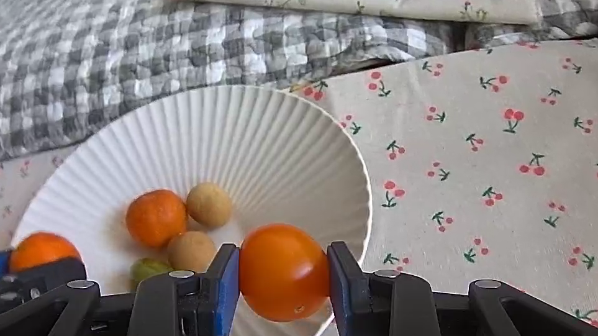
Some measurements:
[request] If you pull the small orange fruit at x=158, y=216 toward the centre of the photo, on which side of it are you, right or left?
[reply] Right.
[request] A cursor meant for the small orange fruit at x=158, y=216 was placed on the smooth orange tomato-like fruit at x=282, y=266 by mistake. Which direction, as seen in this photo, corrects it: right or left?
[reply] Left.
